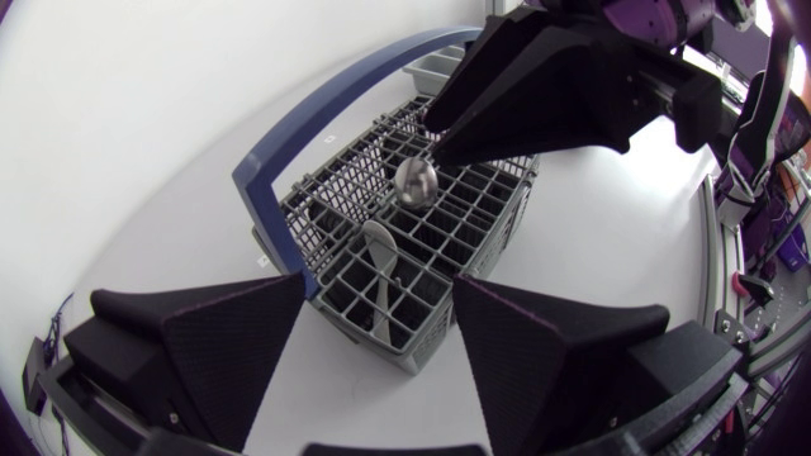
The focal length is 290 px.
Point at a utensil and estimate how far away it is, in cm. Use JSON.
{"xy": [415, 176], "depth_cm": 18.0}
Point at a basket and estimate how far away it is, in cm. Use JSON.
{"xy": [451, 238], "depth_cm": 17.3}
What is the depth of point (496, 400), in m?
0.063
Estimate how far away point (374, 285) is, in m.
0.163
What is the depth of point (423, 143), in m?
0.238
